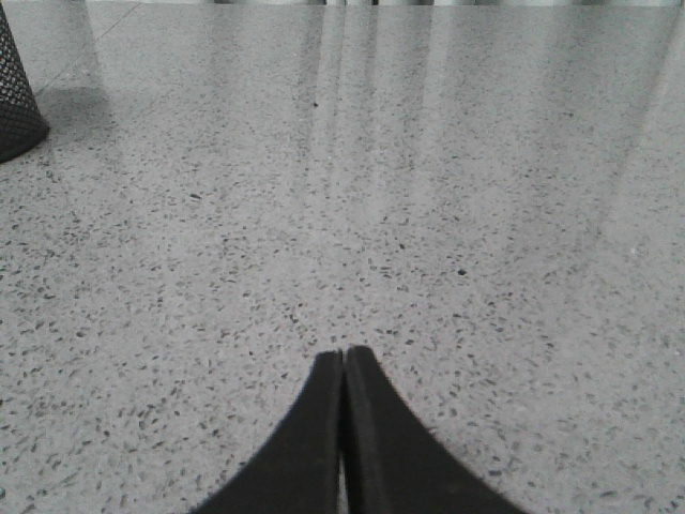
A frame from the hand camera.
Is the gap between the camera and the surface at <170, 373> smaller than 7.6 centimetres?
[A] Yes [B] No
B
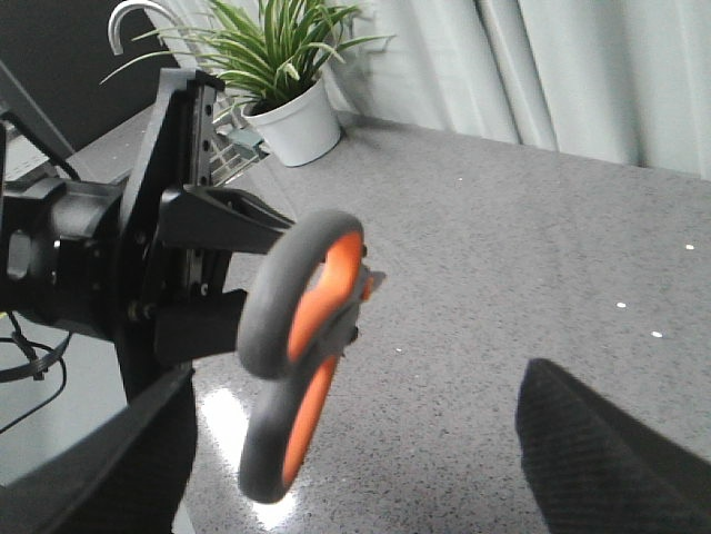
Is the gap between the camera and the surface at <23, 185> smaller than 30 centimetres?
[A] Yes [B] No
A
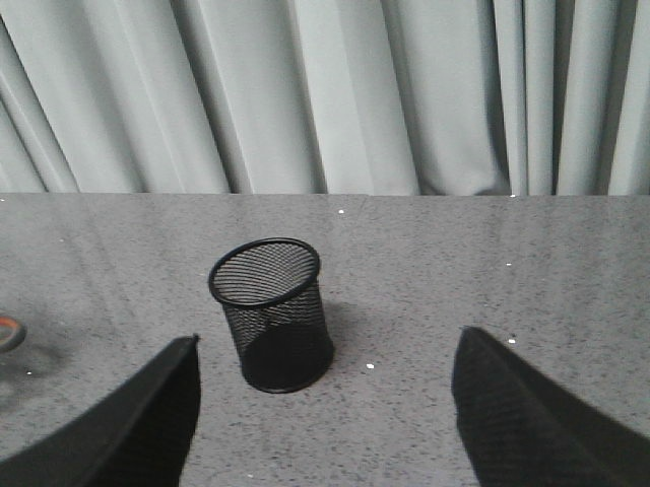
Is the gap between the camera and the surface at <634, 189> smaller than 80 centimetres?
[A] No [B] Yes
B
